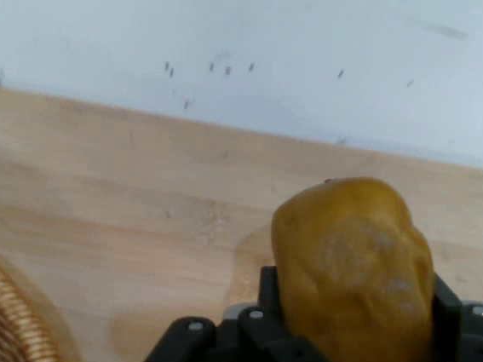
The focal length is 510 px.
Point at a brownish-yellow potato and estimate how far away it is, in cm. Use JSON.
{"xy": [353, 259], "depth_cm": 14.2}
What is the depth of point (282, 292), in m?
0.149
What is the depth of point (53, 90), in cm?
32.8
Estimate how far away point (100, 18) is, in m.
0.343
